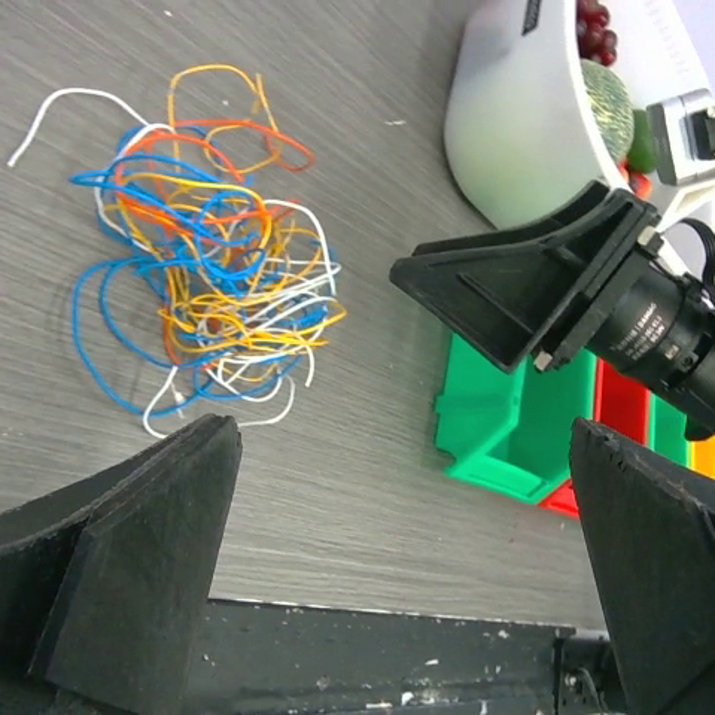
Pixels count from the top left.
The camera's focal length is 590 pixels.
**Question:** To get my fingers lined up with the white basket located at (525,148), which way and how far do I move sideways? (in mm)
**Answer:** Measured left/right from the fingertips, the white basket sits 92 mm to the right.

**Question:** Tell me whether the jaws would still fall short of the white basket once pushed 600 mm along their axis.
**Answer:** No.

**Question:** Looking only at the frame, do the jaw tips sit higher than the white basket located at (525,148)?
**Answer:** No.

